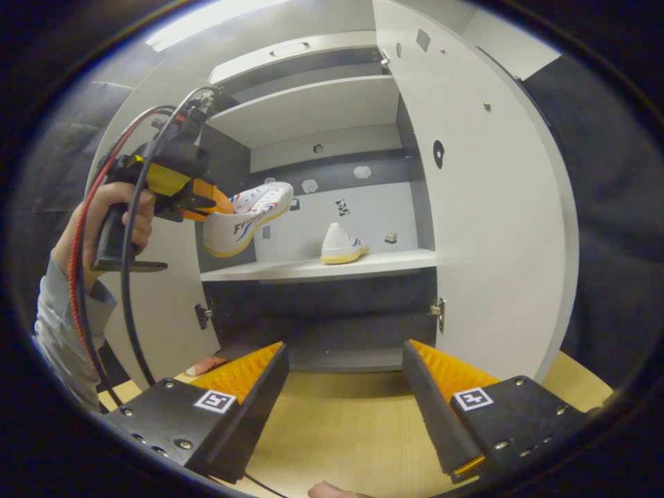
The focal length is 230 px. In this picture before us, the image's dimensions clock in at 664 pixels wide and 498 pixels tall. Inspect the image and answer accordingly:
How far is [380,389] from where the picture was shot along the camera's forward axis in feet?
1.237

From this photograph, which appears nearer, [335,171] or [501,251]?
[501,251]

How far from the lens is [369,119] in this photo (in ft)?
1.750

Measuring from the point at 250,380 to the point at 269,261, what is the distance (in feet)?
1.983

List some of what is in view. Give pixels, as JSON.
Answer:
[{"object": "light wooden floor", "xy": [344, 436]}, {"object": "sneaker", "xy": [250, 218]}]

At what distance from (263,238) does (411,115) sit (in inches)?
21.85

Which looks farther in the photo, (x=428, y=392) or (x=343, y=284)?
(x=343, y=284)

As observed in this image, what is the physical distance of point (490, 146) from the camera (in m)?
0.114

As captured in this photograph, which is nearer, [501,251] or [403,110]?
[501,251]

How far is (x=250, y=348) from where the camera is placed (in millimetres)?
417

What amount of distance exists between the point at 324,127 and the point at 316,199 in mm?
258

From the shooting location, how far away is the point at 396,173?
1.885 ft

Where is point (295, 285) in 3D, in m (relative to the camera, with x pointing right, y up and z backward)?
(-0.107, -0.120, -0.632)

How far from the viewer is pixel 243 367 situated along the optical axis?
0.337ft

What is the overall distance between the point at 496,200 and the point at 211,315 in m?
0.512

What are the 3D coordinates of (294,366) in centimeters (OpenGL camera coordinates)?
(-7.0, -24.0, -34.4)

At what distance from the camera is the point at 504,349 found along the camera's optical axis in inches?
4.54

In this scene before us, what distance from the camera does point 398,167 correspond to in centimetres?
57.2
